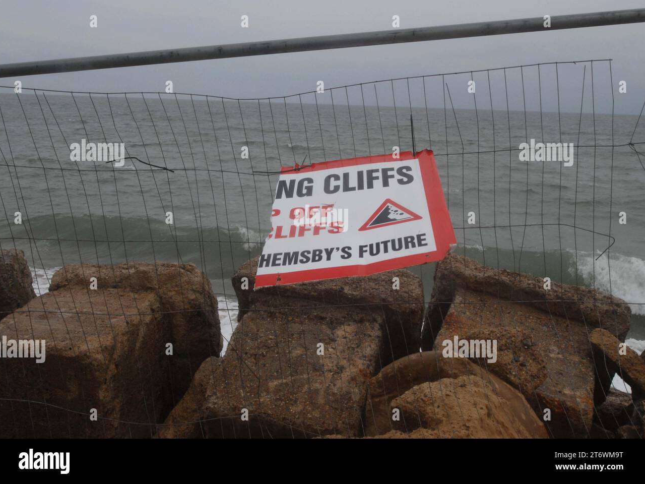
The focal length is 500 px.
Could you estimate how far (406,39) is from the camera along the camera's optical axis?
10.0ft

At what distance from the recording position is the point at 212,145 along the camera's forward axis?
83.6ft

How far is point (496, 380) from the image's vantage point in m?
3.47

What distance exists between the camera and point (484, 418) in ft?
9.71

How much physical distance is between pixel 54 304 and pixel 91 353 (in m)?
0.85

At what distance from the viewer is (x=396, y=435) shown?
2939 millimetres

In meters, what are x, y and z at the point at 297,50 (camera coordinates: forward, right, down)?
(3.10, -0.16, -1.19)

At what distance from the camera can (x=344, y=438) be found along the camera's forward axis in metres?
3.01

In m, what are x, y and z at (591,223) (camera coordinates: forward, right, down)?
(13.57, 7.28, -0.50)

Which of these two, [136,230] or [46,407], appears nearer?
[46,407]

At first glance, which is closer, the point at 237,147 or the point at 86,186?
the point at 86,186

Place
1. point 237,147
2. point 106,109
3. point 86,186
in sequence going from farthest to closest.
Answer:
point 106,109 > point 237,147 > point 86,186

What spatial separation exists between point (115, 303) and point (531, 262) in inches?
410

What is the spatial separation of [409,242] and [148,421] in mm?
2596

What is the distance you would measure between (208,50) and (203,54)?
0.13 ft

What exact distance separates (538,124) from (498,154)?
24.6 metres

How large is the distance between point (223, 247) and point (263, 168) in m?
6.56

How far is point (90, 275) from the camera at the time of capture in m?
4.42

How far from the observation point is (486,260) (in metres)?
11.6

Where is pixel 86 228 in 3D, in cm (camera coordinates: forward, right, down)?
(1419, -670, -39)

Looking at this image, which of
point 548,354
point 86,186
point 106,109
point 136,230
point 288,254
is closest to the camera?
point 288,254

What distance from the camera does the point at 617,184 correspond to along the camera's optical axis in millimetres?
17328
